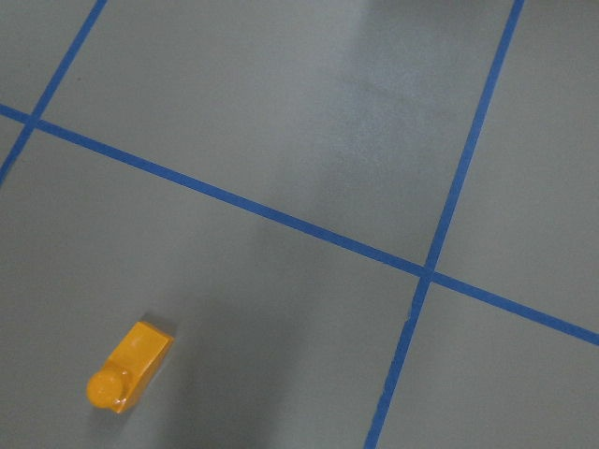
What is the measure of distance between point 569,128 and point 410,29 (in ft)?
0.612

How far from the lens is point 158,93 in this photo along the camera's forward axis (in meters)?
0.422

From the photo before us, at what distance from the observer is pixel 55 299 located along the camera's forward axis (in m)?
0.380

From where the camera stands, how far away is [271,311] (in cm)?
38.3

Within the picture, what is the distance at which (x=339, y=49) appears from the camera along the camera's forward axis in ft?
1.433

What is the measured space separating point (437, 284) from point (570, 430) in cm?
16.5

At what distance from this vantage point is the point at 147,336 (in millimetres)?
354

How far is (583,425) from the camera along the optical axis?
37.0cm

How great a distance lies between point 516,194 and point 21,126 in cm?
47.5

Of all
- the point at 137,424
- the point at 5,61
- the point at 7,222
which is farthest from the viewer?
the point at 5,61

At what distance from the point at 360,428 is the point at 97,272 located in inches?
10.48

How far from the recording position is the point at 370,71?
43.3 centimetres

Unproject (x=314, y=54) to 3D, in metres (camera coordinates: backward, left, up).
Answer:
(-0.435, -0.013, 0.169)

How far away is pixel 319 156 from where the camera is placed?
41.3 centimetres

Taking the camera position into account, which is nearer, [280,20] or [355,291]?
[355,291]

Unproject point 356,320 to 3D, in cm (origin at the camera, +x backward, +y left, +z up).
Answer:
(-38.3, -4.9, -8.6)

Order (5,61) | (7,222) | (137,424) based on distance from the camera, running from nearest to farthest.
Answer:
(137,424) < (7,222) < (5,61)

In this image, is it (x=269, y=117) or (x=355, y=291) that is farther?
(x=269, y=117)

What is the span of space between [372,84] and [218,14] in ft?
0.565

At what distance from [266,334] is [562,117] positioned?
35.7cm

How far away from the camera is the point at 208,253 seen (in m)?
0.392

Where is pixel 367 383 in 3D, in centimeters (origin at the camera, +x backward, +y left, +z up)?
(-37.3, -5.7, -13.9)
